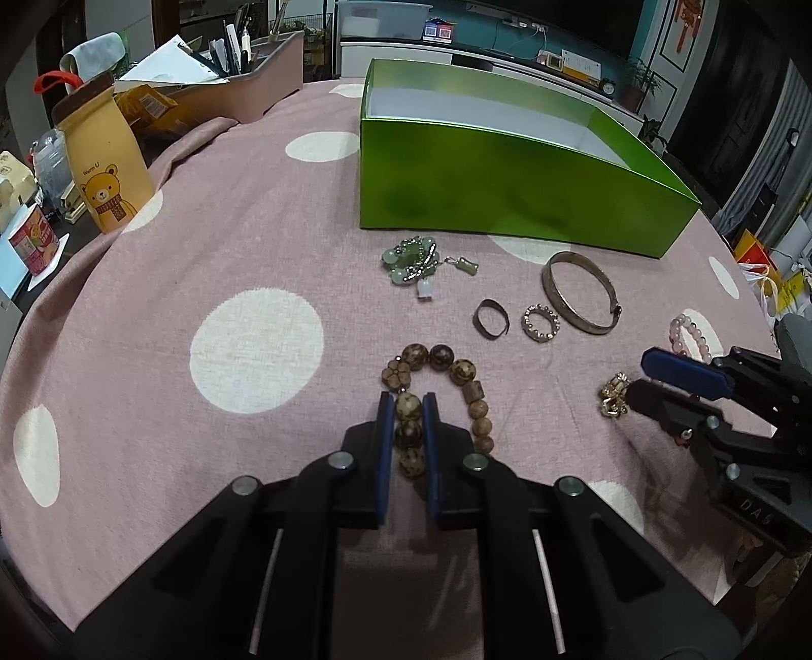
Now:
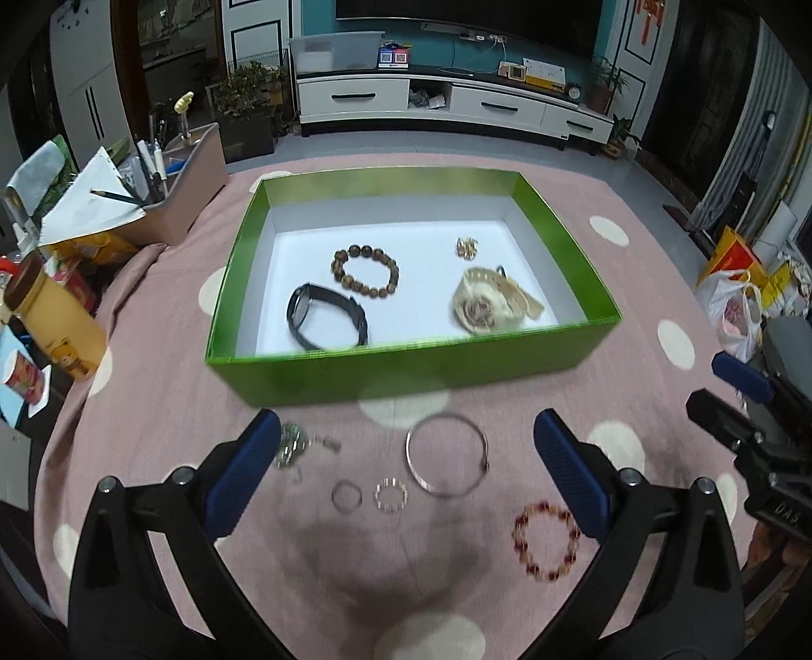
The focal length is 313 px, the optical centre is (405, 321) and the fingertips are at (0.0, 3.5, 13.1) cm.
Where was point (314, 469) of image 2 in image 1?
[448, 291]
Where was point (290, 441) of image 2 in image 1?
[419, 256]
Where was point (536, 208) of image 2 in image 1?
[614, 132]
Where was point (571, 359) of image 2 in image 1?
[659, 247]
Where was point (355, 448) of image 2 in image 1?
[492, 274]
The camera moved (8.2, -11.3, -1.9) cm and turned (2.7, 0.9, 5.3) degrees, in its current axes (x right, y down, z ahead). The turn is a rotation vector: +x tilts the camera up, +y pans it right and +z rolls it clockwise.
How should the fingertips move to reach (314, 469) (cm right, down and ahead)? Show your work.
Match in image 1: (448, 291)
Lens distortion: too large to triangulate
Depth ≈ 19.1 cm
Right of the camera ≈ -6.3 cm
Down from the camera ≈ 10.1 cm
Offset = (right, down, depth) - fingertips = (-6.3, 10.1, 19.1) - (0.0, 3.5, 13.1) = (-6.3, 6.6, 6.0) cm
Between the fingers? no
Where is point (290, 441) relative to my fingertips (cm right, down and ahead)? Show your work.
Match in image 1: (419, 256)
Lens distortion: too large to triangulate
Depth ≈ 19.4 cm
Right of the camera ≈ -8.0 cm
Down from the camera ≈ 8.3 cm
Offset = (right, down, depth) - fingertips = (-8.0, 8.3, 19.4) - (0.0, 3.5, 13.1) = (-8.0, 4.8, 6.3) cm
Between the fingers? no
